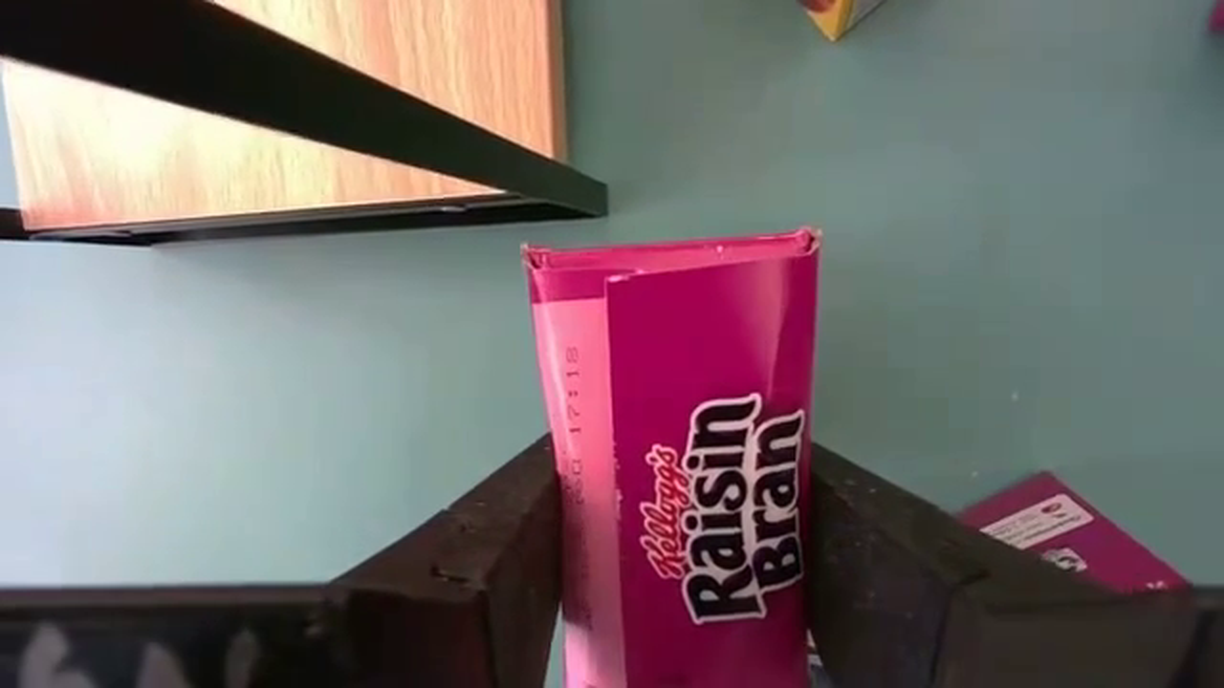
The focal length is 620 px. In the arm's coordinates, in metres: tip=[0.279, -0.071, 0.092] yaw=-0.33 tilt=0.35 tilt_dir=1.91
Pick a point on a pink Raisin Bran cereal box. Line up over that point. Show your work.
Pink Raisin Bran cereal box: pixel (674, 322)
Going straight down, the gripper lands at: (675, 458)
Error right in the image ≈ 0.004 m
Error up in the image ≈ 0.025 m
Image right, in the arm's axes = (cos(yaw), sin(yaw)) = (cos(-0.33), sin(-0.33)) = (0.946, -0.324)
Image up, in the arm's axes = (-sin(yaw), cos(yaw)) = (0.324, 0.946)
Move = error right · image right + error up · image up = 0.004 · (0.946, -0.324) + 0.025 · (0.324, 0.946) = (0.012, 0.022) m
Goal = tip + move = (0.279, -0.071) + (0.012, 0.022) = (0.291, -0.049) m
Distance to move = √(0.012² + 0.022²) = 0.025 m
Lined up to begin with (within 0.02 m)? 0.025 ≥ 0.02, so no
